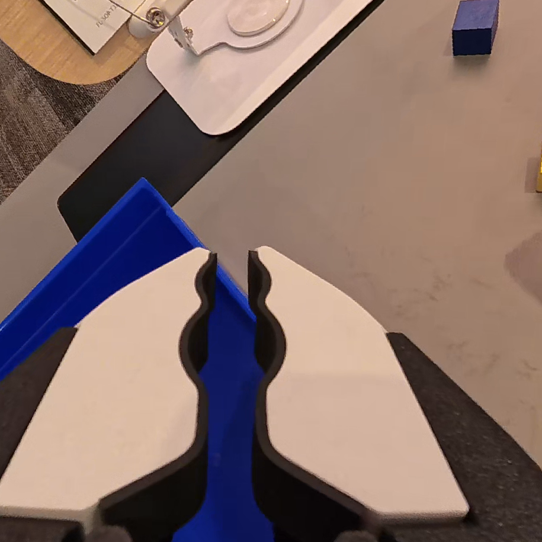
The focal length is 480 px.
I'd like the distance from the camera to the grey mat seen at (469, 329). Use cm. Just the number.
30.6
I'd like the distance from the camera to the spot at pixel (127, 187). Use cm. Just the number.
45.7
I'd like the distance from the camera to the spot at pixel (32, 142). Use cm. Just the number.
174.1
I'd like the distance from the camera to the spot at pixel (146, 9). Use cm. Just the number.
29.5
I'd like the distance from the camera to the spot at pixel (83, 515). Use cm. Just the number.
6.0
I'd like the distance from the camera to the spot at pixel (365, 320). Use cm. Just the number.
10.1
